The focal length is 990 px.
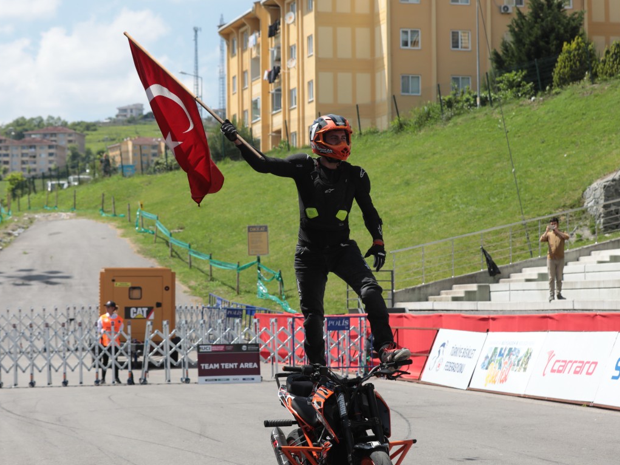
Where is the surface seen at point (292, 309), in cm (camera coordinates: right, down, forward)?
(-68, 297, 3787)

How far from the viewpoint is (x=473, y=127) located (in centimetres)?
5228

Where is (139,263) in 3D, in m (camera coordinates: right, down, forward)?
(-8.27, 1.52, 48.02)

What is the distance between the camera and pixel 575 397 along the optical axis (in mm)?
15368

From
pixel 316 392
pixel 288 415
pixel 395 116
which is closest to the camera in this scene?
pixel 316 392

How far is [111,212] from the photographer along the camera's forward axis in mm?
69776

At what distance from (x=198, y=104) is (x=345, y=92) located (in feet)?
193

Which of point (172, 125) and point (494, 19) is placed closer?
point (172, 125)

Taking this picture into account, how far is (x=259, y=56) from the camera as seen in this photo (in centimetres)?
7873

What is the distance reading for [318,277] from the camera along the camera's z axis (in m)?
7.21

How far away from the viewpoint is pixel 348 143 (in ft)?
23.2

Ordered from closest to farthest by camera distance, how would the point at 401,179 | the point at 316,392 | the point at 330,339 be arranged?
the point at 316,392 < the point at 330,339 < the point at 401,179

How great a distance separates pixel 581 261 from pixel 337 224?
2275cm

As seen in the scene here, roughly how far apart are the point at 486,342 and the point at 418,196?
86.8ft

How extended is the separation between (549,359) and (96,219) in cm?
5450

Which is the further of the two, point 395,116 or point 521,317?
point 395,116

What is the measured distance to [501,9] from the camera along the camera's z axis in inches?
2573

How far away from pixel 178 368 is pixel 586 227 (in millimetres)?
14250

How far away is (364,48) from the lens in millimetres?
67024

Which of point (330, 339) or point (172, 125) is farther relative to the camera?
point (330, 339)

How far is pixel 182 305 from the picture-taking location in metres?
39.5

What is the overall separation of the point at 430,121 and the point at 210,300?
73.9 ft

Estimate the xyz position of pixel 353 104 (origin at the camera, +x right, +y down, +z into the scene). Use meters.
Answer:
(2.95, -8.63, 66.79)
